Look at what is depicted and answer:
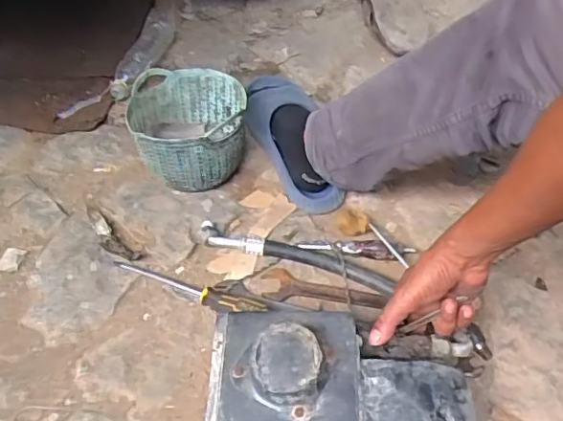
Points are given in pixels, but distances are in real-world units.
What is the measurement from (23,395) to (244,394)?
34.5 cm

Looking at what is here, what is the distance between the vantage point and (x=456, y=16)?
1154 millimetres

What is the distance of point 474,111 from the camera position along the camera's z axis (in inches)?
21.38

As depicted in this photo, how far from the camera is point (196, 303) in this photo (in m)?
0.751

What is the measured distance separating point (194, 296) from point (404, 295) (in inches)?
12.53

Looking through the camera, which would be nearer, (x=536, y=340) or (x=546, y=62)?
(x=546, y=62)

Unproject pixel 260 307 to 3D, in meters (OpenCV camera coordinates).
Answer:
(-0.028, 0.130, 0.727)

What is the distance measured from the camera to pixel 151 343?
2.387 ft

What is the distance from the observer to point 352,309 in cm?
75.0

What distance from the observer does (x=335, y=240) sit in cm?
82.8

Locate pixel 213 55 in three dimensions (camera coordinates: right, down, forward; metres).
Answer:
(-0.135, -0.312, 1.089)

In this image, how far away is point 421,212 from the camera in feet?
2.807

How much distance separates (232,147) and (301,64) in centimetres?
31.5

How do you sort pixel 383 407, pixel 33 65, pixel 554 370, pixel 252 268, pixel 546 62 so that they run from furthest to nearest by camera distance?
pixel 33 65 > pixel 252 268 > pixel 554 370 > pixel 383 407 > pixel 546 62

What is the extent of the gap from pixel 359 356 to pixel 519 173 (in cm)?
22.7

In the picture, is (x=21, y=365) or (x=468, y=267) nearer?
(x=468, y=267)

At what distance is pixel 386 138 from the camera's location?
0.682 meters

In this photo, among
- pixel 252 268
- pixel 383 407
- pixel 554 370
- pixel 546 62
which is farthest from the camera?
pixel 252 268

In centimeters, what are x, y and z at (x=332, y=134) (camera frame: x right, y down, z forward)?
(7.2, -10.7, 76.3)

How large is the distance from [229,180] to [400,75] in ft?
1.182

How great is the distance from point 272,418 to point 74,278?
15.96 inches

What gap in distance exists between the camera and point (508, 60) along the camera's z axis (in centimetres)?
49.6

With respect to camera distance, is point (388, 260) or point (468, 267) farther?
point (388, 260)
